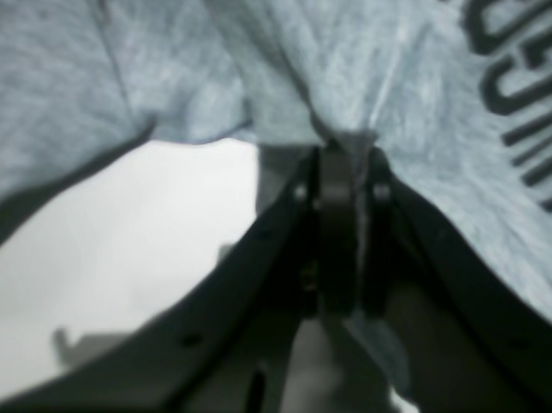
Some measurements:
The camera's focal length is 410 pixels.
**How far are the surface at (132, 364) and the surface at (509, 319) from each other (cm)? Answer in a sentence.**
That's roughly 5.3 cm.

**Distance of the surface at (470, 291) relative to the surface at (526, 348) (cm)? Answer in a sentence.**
They're about 1.3 cm apart.

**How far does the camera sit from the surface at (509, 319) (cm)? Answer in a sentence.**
It's 5.8 cm away.

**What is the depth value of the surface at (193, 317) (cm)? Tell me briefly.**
About 6.6 cm from the camera.

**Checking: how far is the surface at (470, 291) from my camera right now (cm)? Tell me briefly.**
Approximately 6.4 cm.

